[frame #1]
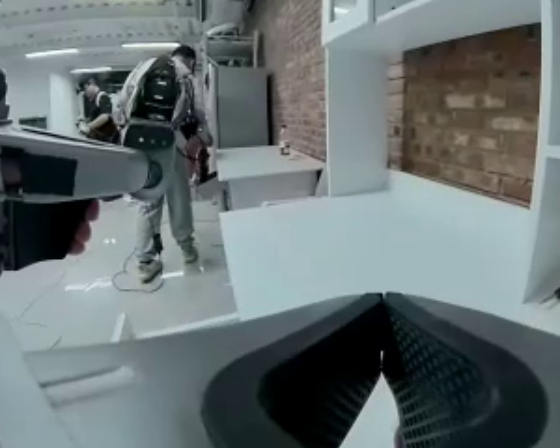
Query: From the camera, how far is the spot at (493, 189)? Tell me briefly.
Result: The spot at (493, 189) is at a depth of 2.0 feet.
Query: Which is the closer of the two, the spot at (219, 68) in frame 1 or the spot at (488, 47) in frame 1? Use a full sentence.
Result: Between the spot at (219, 68) in frame 1 and the spot at (488, 47) in frame 1, the one that comes first in depth is the spot at (488, 47) in frame 1.
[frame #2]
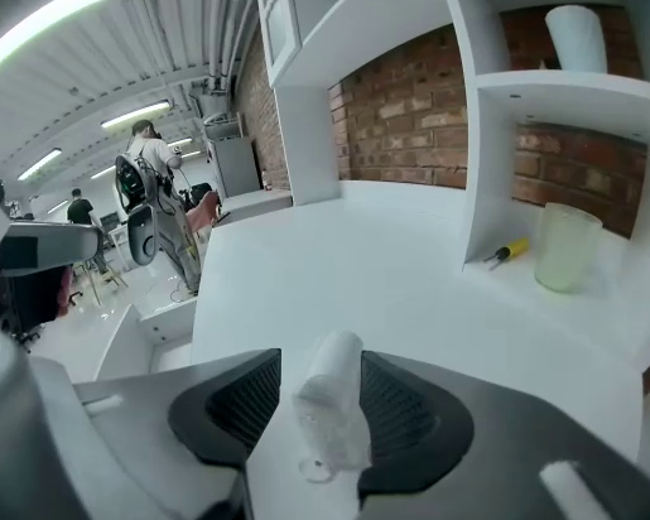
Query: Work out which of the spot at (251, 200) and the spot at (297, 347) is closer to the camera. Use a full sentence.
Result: In the depth comparison of the spot at (251, 200) and the spot at (297, 347), the closer one is the spot at (297, 347).
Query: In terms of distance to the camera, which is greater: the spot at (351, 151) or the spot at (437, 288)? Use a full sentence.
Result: Of the spot at (351, 151) and the spot at (437, 288), the one with the larger depth is the spot at (351, 151).
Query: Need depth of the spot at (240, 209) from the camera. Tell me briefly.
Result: The depth of the spot at (240, 209) is 4.1 feet.
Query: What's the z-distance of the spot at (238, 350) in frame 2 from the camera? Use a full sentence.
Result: The distance from the camera to the spot at (238, 350) in frame 2 is 0.6 feet.
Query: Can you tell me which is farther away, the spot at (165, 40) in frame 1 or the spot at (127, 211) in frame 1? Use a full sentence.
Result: Depth comparison of the spot at (165, 40) in frame 1 and the spot at (127, 211) in frame 1: the farther is the spot at (165, 40) in frame 1.
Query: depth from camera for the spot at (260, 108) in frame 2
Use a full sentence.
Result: Along the camera's viewing axis, the spot at (260, 108) in frame 2 is 5.7 feet out.
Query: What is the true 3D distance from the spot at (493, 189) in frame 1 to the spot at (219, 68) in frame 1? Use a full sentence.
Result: The distance of the spot at (493, 189) in frame 1 from the spot at (219, 68) in frame 1 is about 8.9 feet.
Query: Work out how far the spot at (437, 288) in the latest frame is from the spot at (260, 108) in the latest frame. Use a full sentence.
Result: Between the spot at (437, 288) in the latest frame and the spot at (260, 108) in the latest frame, the distance is 8.0 feet.
